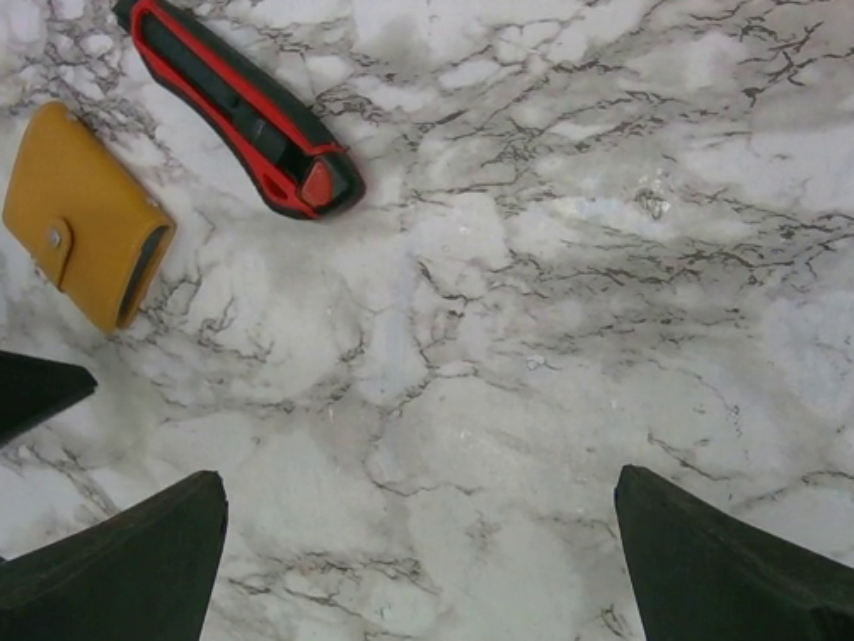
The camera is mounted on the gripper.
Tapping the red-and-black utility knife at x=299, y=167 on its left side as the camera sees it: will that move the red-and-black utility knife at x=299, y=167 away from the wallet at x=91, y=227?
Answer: yes
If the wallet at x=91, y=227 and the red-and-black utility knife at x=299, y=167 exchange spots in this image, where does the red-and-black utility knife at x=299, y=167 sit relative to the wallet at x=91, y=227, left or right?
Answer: left
